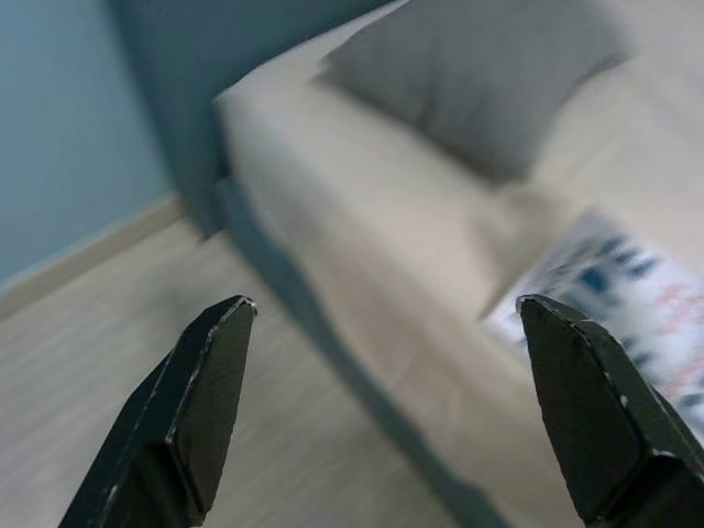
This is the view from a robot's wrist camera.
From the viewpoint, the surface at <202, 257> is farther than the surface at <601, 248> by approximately 477 mm.
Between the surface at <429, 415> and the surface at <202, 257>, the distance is 561 mm.
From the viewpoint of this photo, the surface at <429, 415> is 514 mm away.
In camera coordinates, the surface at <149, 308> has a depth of 820 mm.
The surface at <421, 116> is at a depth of 500 mm.
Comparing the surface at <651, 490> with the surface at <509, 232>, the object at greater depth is the surface at <509, 232>.
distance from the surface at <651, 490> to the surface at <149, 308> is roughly 861 mm
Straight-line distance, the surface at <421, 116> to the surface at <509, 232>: 162 mm.
